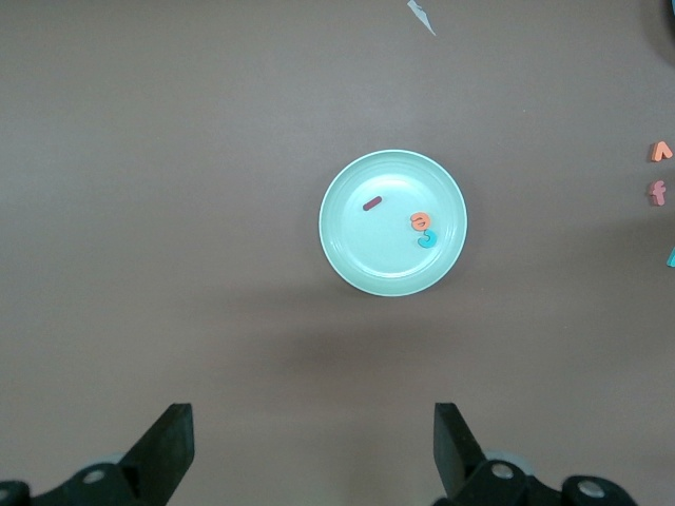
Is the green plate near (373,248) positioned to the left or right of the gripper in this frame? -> Pretty sure it's right.
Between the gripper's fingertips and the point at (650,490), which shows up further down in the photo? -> The point at (650,490) is further down in the photo.
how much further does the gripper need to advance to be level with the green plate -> I'd say 41.2 cm.
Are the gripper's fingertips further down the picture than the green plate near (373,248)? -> Yes.
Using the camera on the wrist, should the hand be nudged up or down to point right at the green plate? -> Camera frame says up.
